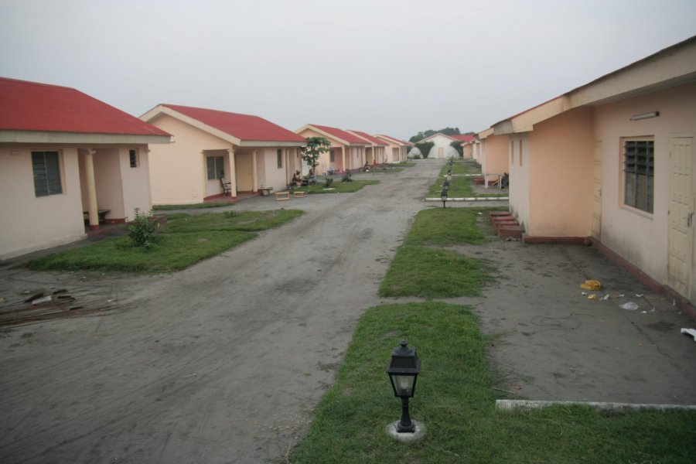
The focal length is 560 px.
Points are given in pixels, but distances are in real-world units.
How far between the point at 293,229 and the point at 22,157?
7.25m

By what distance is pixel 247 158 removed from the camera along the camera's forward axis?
29031mm

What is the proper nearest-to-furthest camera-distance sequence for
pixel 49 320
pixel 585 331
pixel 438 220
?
pixel 585 331 → pixel 49 320 → pixel 438 220

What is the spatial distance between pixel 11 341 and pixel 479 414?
6398 mm

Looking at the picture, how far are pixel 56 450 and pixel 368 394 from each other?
2.71 meters

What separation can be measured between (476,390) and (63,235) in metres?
12.8

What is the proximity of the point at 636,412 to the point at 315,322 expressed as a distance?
443 centimetres

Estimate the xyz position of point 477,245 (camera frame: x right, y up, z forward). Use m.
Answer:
(3.05, -0.32, 13.23)

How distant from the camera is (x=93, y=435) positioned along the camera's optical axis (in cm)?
494

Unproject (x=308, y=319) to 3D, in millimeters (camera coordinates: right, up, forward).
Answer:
(-571, -1273, 8234)

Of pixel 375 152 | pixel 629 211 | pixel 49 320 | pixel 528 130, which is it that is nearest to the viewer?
pixel 49 320

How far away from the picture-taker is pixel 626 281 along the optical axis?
9.30 metres

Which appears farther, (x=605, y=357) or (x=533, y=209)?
(x=533, y=209)

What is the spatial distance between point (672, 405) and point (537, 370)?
1349mm

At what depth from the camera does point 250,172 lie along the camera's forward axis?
29.1 m

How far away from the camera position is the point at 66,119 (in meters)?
14.9

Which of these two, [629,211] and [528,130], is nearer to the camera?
[629,211]

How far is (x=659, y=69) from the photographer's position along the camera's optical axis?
690cm

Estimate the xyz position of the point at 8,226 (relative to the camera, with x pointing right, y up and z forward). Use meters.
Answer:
(-7.76, 0.12, 12.88)

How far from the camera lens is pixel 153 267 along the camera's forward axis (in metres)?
11.9

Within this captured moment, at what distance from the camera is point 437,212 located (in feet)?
62.8

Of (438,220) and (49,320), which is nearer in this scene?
(49,320)

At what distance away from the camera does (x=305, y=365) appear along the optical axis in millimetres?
6375
